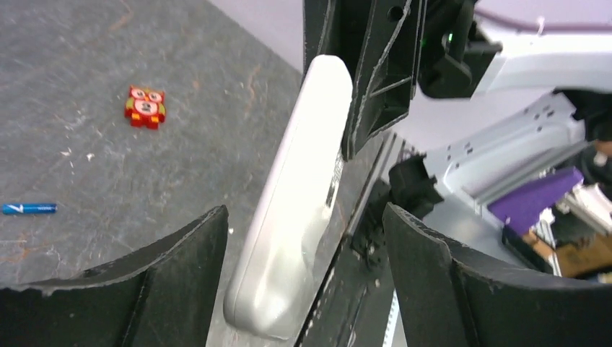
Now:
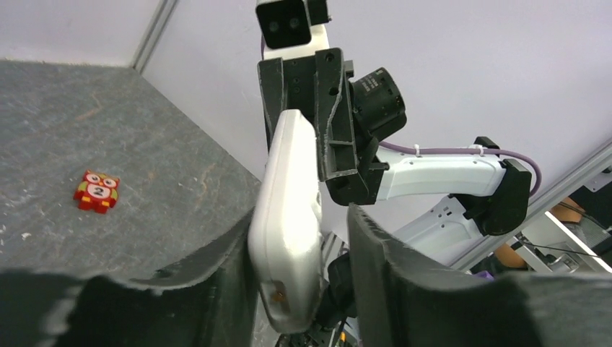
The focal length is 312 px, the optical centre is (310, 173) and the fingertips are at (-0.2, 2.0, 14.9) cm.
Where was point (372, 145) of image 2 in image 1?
[465, 14]
